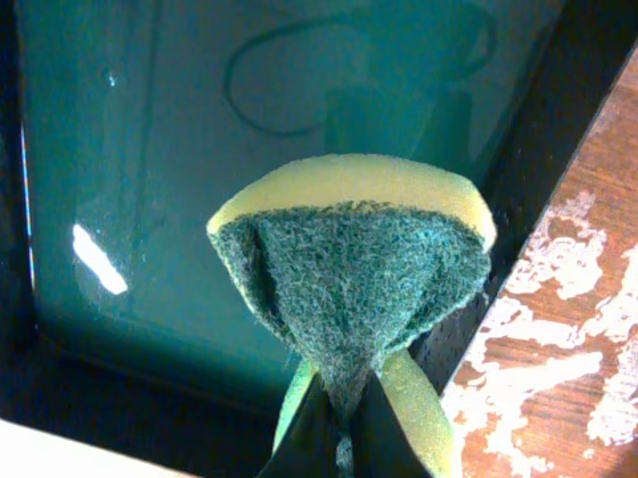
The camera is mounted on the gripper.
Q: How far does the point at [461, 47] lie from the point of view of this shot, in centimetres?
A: 13.7
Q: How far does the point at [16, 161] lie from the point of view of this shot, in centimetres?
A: 17.6
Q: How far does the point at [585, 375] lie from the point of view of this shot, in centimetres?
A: 18.5
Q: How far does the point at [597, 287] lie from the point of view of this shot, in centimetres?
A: 16.5
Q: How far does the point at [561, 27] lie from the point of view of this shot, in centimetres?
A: 12.5
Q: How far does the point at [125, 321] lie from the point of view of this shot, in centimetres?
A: 21.2
